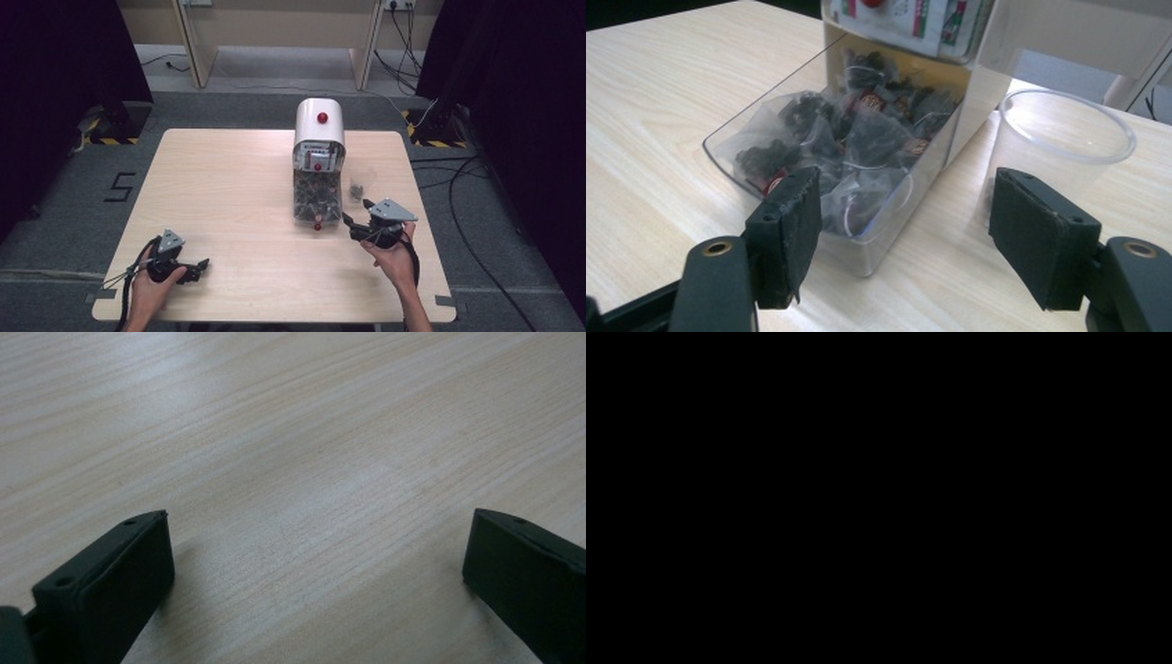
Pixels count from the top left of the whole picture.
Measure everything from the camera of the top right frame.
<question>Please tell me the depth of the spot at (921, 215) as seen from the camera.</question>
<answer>0.228 metres</answer>
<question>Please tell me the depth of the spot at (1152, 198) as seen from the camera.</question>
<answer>0.259 metres</answer>
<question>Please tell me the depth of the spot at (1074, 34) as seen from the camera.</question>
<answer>1.216 metres</answer>
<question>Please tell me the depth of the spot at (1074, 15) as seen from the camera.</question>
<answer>1.183 metres</answer>
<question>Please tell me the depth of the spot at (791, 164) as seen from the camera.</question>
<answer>0.194 metres</answer>
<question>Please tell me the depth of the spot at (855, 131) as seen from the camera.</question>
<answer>0.215 metres</answer>
